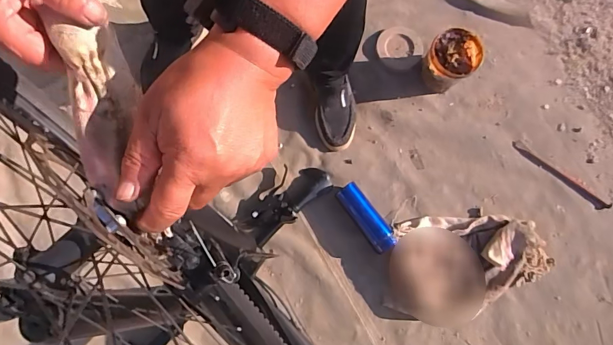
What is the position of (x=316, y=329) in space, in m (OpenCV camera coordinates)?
(0.023, 0.357, 0.913)

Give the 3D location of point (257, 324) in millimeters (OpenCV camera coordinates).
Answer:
(-63, 197, 522)

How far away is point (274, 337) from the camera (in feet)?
1.69

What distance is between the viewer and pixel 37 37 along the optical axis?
0.29 metres

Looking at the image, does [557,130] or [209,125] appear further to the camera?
[557,130]

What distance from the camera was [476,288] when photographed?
3.040ft

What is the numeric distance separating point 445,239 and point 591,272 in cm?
35.9

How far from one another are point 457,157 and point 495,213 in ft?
0.54

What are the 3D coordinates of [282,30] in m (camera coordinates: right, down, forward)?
(-0.016, -0.095, 0.270)

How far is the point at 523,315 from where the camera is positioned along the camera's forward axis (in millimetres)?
932

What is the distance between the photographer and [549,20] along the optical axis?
3.796 feet

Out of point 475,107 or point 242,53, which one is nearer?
point 242,53

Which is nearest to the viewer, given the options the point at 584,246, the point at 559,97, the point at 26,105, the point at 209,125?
the point at 209,125

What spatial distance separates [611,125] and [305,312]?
943 millimetres

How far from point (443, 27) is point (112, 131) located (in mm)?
1011

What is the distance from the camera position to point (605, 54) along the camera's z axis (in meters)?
1.13

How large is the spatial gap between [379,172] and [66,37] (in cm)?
81.1

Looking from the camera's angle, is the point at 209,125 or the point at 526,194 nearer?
the point at 209,125

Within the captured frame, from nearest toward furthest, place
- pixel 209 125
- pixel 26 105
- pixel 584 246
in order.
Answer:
pixel 209 125 < pixel 26 105 < pixel 584 246

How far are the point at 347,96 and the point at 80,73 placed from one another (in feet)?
2.54

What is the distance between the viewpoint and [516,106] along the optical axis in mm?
1066

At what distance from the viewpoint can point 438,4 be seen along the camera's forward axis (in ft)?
3.64

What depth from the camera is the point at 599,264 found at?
95.7 centimetres
